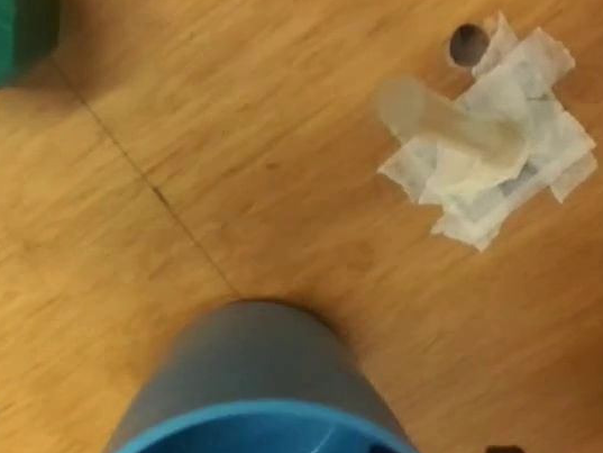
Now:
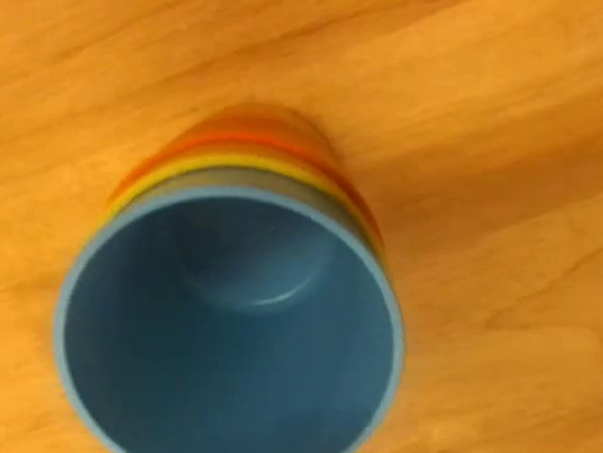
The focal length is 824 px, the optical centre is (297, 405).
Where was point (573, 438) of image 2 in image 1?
out of view
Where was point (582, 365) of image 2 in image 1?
out of view
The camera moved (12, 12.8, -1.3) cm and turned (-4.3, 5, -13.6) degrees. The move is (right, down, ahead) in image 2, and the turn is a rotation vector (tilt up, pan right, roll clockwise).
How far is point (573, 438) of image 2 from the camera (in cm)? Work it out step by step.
Match in image 1: out of view, so can't triangulate
Depth ≈ 34.3 cm
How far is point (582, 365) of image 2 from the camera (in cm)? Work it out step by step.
Match in image 1: out of view, so can't triangulate
Depth ≈ 32.4 cm
